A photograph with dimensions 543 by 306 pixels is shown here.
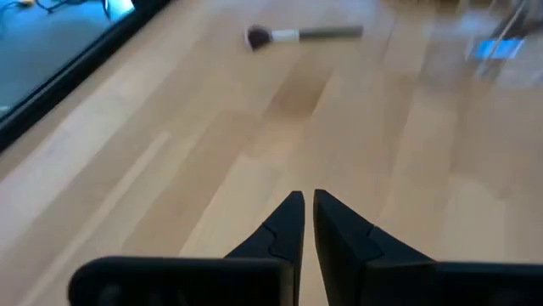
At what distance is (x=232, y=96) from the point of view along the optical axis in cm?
32.7

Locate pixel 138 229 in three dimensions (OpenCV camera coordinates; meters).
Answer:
(-0.121, 0.066, 0.244)

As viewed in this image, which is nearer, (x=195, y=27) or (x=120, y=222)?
(x=120, y=222)

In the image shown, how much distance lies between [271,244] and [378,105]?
0.279 metres

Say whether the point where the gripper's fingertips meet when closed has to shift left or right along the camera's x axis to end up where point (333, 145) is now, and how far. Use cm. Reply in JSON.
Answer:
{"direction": "right", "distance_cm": 5.0}

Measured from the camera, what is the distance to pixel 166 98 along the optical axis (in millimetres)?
332

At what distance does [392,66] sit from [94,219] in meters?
0.365

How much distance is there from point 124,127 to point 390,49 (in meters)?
0.342

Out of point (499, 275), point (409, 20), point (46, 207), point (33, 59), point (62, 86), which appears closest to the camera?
point (499, 275)

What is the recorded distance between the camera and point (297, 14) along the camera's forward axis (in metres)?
0.411

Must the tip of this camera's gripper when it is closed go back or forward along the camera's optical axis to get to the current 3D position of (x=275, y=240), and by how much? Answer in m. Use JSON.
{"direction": "back", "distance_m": 0.044}

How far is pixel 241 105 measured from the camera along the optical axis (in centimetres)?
31.8

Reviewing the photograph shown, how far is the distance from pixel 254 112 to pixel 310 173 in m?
0.099

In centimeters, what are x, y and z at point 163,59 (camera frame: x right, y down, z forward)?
(-15.1, -13.2, 37.3)

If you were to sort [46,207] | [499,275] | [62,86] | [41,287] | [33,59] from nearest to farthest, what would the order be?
[499,275]
[41,287]
[46,207]
[62,86]
[33,59]

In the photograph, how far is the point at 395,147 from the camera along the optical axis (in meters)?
0.275

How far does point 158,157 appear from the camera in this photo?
0.285 m

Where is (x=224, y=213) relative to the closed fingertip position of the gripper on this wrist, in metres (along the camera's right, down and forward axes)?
(-0.055, 0.033, 0.138)

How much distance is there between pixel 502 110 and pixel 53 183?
1.564 feet

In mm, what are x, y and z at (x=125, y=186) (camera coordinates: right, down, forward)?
(-145, 30, 269)

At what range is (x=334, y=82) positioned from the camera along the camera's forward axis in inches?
12.98

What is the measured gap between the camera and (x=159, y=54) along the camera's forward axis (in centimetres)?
37.9

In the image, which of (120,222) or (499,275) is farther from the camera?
(120,222)

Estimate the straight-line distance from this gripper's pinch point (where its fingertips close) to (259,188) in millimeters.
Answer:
152

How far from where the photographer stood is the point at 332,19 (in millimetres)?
399

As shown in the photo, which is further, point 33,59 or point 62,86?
point 33,59

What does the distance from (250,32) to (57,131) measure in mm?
272
